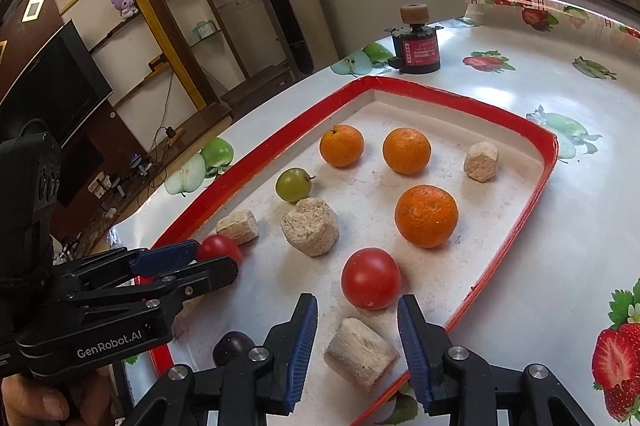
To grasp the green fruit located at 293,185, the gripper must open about 0.027 m.
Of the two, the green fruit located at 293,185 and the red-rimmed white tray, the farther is the green fruit.
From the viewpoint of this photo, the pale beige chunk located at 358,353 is 0.112 m away.
